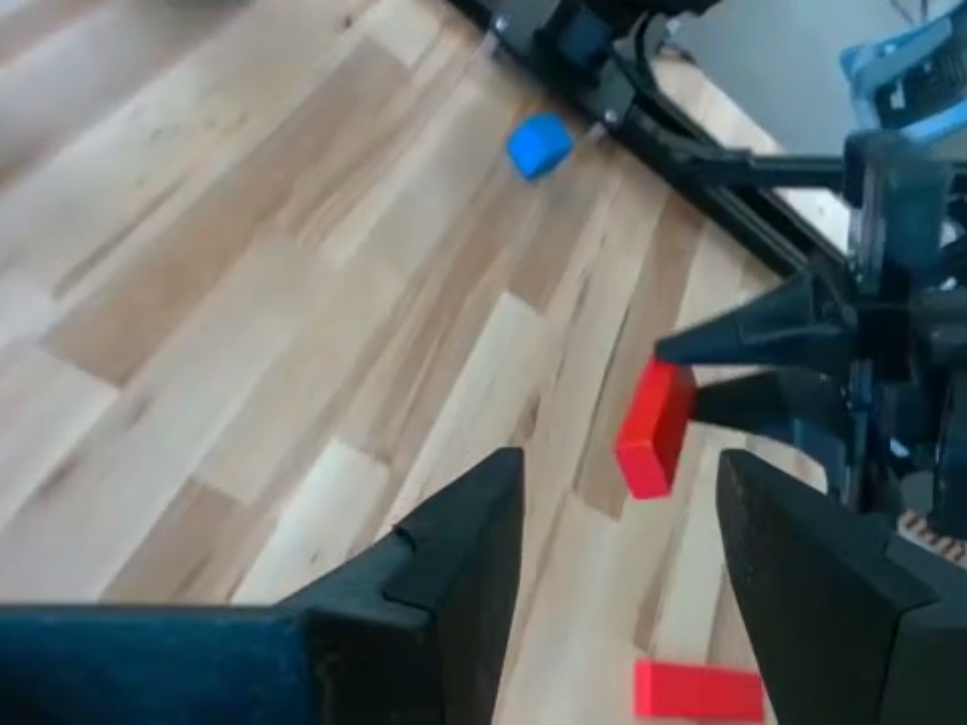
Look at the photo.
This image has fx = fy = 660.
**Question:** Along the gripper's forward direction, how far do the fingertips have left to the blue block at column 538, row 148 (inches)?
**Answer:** I'd say 15.5 in.

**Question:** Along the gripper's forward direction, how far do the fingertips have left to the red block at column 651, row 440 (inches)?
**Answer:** I'd say 4.2 in.

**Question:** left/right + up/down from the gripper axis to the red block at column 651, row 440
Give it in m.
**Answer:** The sideways and vertical offset from the gripper's axis to the red block at column 651, row 440 is 0.017 m to the right and 0.044 m down.

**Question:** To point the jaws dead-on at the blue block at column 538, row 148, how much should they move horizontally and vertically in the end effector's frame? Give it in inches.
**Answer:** You'd move 1.4 in to the left and 1.8 in up.

